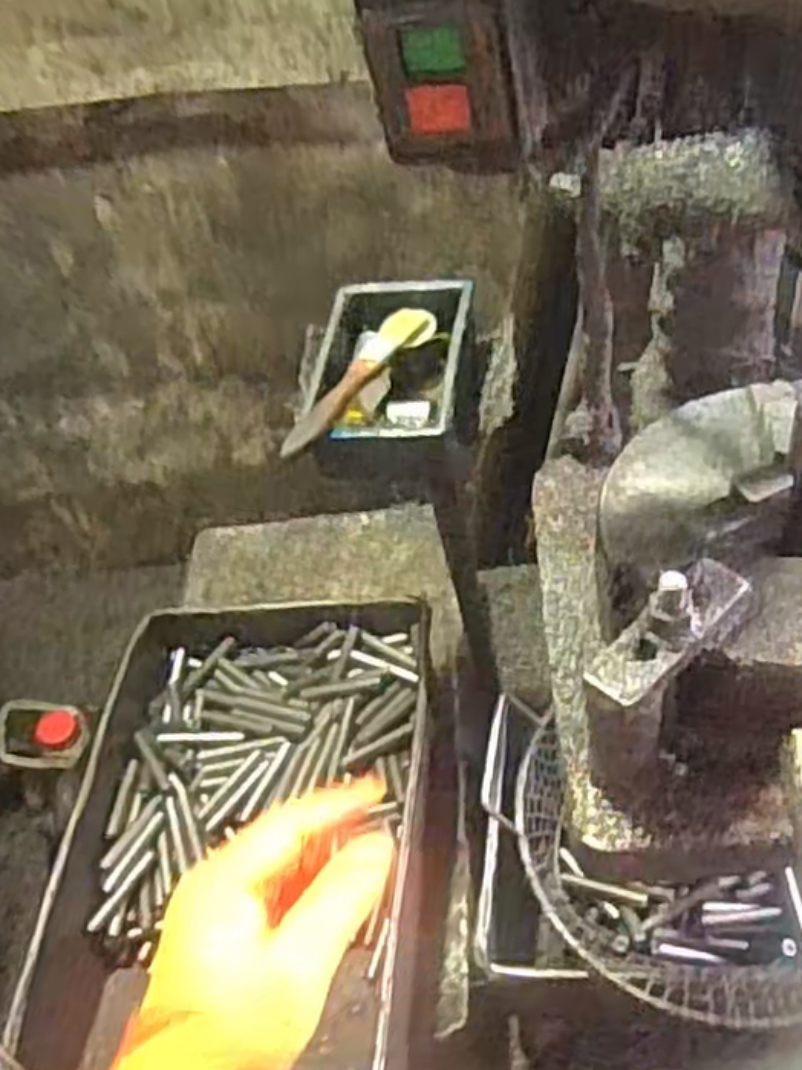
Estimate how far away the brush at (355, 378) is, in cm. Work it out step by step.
Edge pixels: (278, 452), (434, 314)
Actual size across the view ≈ 13.5 cm
Size in pixels = sqrt((434 - 278)^2 + (452 - 314)^2) = 208 px
Focal length ≈ 1030 px
Depth = focal length * actual size / size in pixels = 1030 * 13.5 / 208 = 66.9 cm
